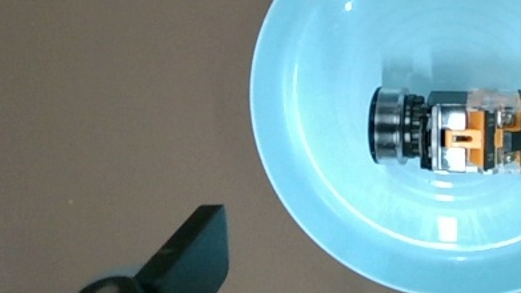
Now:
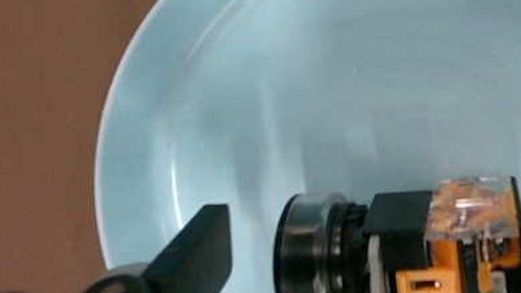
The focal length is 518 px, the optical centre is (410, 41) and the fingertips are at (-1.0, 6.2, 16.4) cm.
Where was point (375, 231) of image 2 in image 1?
[434, 105]
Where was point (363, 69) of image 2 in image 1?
[426, 13]
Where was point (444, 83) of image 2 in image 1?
[480, 25]
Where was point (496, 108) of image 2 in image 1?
[512, 44]
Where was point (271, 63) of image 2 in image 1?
[367, 3]
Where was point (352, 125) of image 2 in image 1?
[417, 48]
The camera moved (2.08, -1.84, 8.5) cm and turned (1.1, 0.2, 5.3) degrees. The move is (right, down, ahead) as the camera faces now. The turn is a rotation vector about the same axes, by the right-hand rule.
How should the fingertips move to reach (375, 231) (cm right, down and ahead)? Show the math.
Same point in image 1: (434, 105)
Lens distortion: small
With the camera's turn undone = (434, 105) rotated by (-1.1, -0.2, -5.3) degrees = (439, 113)
Parallax in y = 113 - 231 = -118 px
Pixels from centre = 113 - 41 = 72 px
Depth = (focal length · move down - pixels from centre · move ahead) / parallax = (518 · (-1.84) - 72 · 8.5) / (-118) = (-953.12 - 612) / (-118) = -1565.12 / (-118) = 13.3 cm
Right of the camera = (x - centre x) · depth / focal length = (375 - 410) · 13.3 / 518 = -0.9 cm
Down from the camera = (y - centre y) · depth / focal length = (231 - 41) · 13.3 / 518 = 4.9 cm
Offset = (right, down, depth) - fingertips = (-0.9, 4.9, 13.3) - (-1.0, 6.2, 16.4) = (0.1, -1.3, -3.1) cm
If I closed now, would that point be between the fingertips? maybe
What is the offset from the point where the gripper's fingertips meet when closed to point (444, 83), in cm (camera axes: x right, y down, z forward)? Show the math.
Same point in image 1: (480, 25)
Lens distortion: small
With the camera's turn undone = (480, 25) rotated by (-1.1, -0.2, -5.3) degrees = (477, 29)
Parallax in y = 29 - 83 = -54 px
Pixels from centre = 29 - 41 = -12 px
Depth = (focal length · move down - pixels from centre · move ahead) / parallax = (518 · (-1.84) - (-12) · 8.5) / (-54) = (-953.12 - (-102)) / (-54) = -851.12 / (-54) = 15.8 cm
Right of the camera = (x - centre x) · depth / focal length = (444 - 410) · 15.8 / 518 = 1.0 cm
Down from the camera = (y - centre y) · depth / focal length = (83 - 41) · 15.8 / 518 = 1.3 cm
Offset = (right, down, depth) - fingertips = (1.0, 1.3, 15.8) - (-1.0, 6.2, 16.4) = (2.0, -4.9, -0.6) cm
If I closed now, would that point be between the fingertips? no
